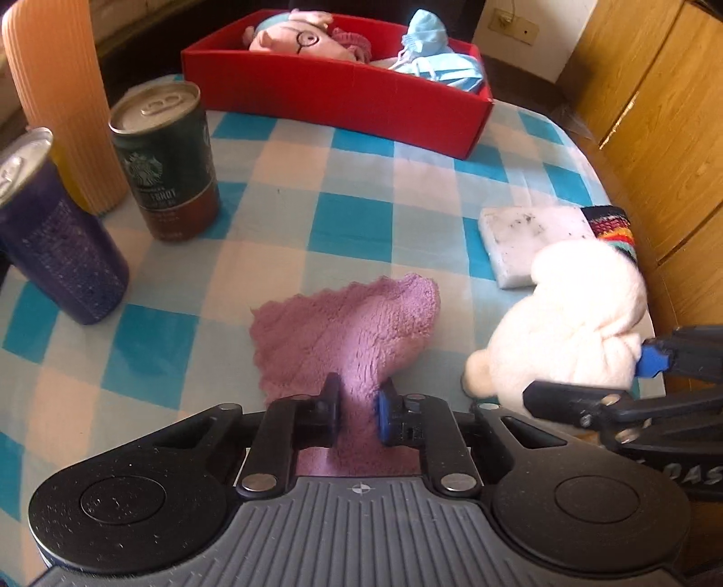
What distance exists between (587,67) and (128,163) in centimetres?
126.5

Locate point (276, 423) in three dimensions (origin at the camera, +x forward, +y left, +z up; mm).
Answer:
(83, 22, -31)

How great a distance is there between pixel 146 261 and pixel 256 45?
0.223 metres

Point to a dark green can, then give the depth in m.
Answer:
(166, 163), 0.146 m

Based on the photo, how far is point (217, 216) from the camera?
22.1cm

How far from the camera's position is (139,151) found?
0.133 m

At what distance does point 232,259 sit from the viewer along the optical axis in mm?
207

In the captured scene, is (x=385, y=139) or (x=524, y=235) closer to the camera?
(x=524, y=235)

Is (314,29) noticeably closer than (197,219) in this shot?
No

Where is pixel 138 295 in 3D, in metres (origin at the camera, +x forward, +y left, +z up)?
(0.183, 0.142, 0.006)

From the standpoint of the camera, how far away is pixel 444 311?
8.41 inches

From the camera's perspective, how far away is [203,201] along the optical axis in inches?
7.43

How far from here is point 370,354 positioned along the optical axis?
139mm

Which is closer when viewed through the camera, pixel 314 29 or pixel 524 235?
pixel 524 235

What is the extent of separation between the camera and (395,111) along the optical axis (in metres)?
0.258

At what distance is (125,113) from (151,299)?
11.6 cm

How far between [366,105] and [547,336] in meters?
0.236

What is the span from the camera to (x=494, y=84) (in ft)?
3.276
